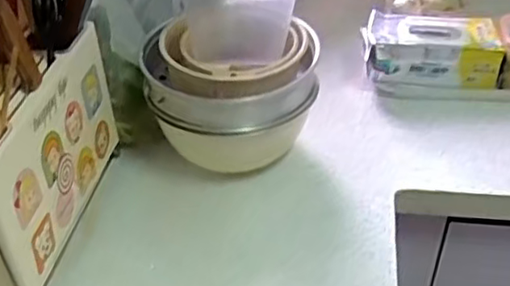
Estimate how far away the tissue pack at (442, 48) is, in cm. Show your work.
Edge pixels: (363, 43), (505, 53)
Real size: about 25.0 cm
Size in the image = sqrt((505 - 363)^2 + (53 - 43)^2) = 142 px
Focal length: about 620 px
Distance = focal length * real size / size in the image = 620 * 25.0 / 142 = 109.2 cm
